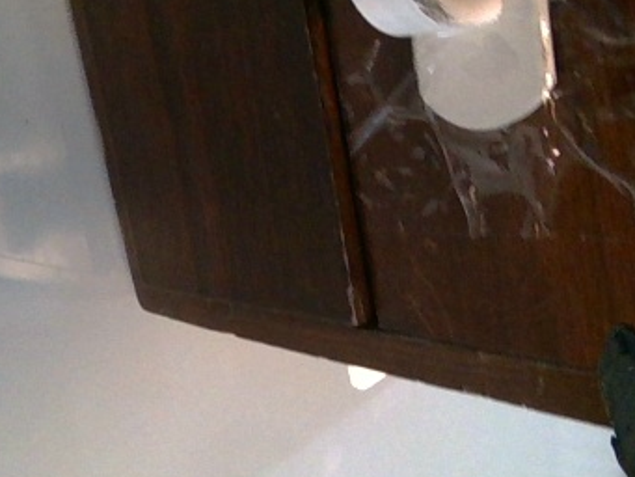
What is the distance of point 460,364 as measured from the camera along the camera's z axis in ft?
0.599

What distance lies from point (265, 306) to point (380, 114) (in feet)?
0.245

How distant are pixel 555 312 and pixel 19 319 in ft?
0.582

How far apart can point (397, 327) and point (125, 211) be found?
0.401ft

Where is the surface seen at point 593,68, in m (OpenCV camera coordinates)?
(0.050, -0.031, 0.140)

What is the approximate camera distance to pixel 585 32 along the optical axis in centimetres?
13.9

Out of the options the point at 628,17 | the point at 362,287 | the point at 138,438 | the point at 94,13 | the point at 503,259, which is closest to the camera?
the point at 628,17

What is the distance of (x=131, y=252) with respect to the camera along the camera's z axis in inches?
10.81

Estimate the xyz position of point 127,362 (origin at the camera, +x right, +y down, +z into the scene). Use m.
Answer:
(-0.074, 0.048, 0.286)

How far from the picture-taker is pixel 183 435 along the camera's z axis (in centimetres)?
31.0

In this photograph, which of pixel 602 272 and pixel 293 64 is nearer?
pixel 602 272

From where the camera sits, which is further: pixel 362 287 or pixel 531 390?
pixel 362 287

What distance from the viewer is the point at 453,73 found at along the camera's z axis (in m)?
0.154

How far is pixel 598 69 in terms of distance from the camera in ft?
0.459

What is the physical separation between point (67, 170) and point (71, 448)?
0.336 ft

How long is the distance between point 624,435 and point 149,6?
175 mm

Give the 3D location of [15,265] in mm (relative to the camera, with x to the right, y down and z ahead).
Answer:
(-104, 10, 248)

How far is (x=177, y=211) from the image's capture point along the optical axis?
242mm

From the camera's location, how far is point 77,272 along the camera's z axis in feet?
0.874

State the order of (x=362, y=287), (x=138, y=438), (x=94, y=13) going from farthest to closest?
(x=138, y=438) > (x=94, y=13) > (x=362, y=287)

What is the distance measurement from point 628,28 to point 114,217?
19.6 centimetres

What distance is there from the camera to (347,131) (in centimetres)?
18.4

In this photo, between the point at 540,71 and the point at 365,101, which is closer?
the point at 540,71
